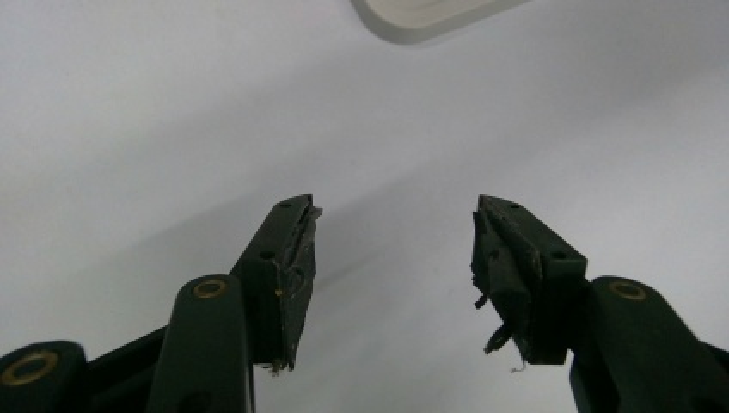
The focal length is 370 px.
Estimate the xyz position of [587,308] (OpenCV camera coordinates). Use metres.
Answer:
(0.042, 0.019, 0.070)

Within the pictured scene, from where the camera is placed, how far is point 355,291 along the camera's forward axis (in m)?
0.153

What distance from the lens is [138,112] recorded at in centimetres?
15.3

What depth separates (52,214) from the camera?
142 mm

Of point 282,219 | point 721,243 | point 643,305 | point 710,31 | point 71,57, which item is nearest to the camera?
point 643,305

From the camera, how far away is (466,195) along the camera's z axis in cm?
16.9

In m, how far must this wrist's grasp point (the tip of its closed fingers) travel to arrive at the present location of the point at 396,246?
0.047

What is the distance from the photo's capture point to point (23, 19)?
15.4 centimetres

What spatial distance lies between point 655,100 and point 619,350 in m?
0.197

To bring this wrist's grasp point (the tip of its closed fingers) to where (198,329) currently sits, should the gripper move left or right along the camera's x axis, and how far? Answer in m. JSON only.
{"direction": "left", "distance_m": 0.036}

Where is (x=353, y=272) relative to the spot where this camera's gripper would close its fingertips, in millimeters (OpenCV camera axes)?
(-14, 20, 41)

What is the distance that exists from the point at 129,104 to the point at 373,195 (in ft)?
0.356

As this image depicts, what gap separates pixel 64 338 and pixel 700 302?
0.273 meters

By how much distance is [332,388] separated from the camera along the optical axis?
145 millimetres

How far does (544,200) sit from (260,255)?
14.5cm

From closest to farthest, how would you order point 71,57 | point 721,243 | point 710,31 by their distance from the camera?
1. point 71,57
2. point 721,243
3. point 710,31

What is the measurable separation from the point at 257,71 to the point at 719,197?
23.9cm

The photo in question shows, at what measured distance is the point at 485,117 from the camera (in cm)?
17.8

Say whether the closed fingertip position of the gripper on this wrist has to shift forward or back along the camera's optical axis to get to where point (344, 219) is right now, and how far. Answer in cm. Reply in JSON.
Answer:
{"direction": "forward", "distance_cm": 4.5}

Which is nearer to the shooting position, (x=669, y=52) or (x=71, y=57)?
(x=71, y=57)

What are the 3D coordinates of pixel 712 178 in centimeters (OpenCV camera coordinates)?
(18.2, -1.5, 19.3)

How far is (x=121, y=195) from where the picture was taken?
0.146m

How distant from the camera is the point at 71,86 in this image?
15.1cm

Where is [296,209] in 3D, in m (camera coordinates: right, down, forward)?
(-0.017, 0.001, 0.095)

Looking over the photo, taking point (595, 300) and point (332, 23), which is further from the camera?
point (332, 23)

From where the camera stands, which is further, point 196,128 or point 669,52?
point 669,52

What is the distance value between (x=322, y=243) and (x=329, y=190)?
23 mm
